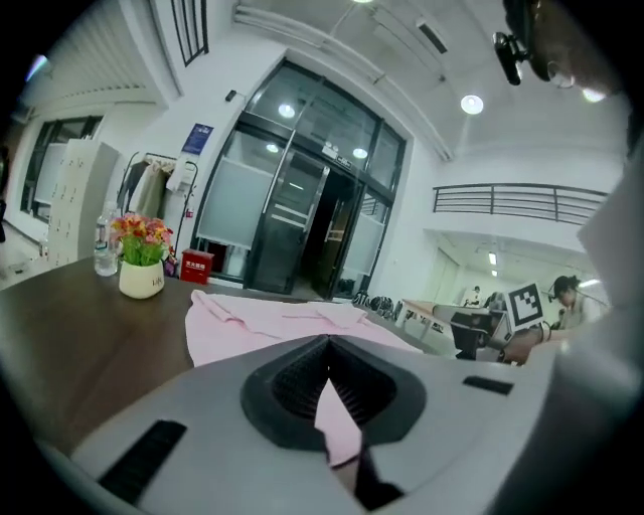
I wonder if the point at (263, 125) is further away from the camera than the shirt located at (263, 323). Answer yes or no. yes
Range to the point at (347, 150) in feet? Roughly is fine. about 9 feet
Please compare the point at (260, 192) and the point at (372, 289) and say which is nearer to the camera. the point at (260, 192)
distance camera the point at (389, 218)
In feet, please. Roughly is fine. about 11 feet
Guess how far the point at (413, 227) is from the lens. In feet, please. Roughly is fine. about 11 feet
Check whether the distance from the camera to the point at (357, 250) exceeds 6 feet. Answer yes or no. yes
